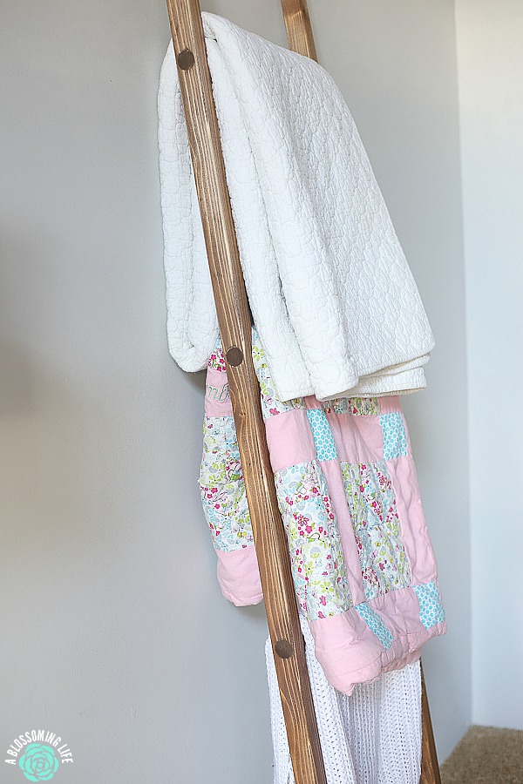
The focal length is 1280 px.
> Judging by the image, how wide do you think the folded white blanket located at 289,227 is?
1.1 ft
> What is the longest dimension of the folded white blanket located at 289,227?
1.9 ft
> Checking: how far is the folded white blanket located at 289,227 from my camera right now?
5.7 ft
